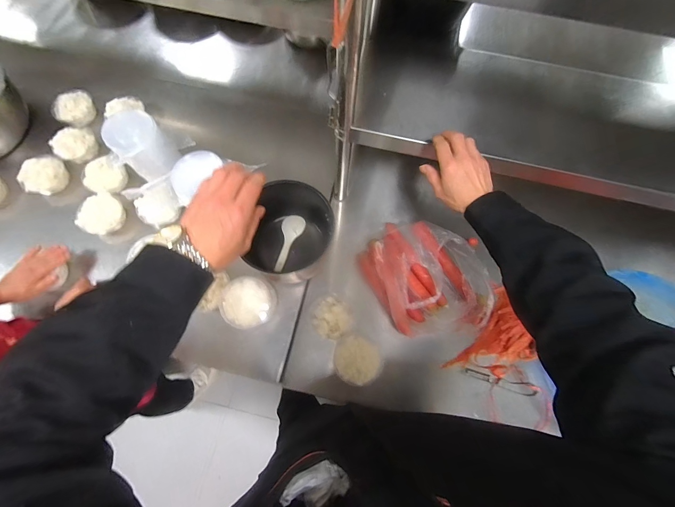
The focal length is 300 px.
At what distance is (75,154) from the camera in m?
0.83

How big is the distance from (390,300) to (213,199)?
0.46 metres

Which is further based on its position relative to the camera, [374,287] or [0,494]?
[374,287]

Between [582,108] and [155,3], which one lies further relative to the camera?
[155,3]

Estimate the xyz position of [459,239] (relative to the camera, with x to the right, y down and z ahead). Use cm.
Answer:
(28.9, -3.4, 71.4)

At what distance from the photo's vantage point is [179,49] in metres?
1.10

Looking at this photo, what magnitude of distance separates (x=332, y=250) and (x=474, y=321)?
52.5 cm

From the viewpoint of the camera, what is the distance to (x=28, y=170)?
78.0 cm

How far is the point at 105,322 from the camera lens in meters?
0.27

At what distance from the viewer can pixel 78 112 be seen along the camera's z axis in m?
0.87

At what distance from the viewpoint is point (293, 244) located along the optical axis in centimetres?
77.9

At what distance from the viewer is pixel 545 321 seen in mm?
368

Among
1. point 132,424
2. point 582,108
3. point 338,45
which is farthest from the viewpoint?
point 132,424

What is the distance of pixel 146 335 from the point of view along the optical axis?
291mm

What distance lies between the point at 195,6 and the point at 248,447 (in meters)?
1.75

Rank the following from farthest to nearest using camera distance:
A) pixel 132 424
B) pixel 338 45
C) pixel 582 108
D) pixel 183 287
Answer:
pixel 132 424 → pixel 582 108 → pixel 338 45 → pixel 183 287

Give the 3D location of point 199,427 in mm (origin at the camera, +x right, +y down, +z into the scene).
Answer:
(-593, 751, 1293)

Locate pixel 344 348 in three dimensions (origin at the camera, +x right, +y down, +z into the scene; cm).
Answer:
(1.6, 21.6, 68.3)

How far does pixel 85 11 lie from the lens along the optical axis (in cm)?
113.5

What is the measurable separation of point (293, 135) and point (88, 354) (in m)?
0.97

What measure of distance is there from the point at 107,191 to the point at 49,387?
0.72 meters

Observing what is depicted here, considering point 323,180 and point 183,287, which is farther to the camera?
point 323,180

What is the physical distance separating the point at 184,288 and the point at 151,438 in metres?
1.22
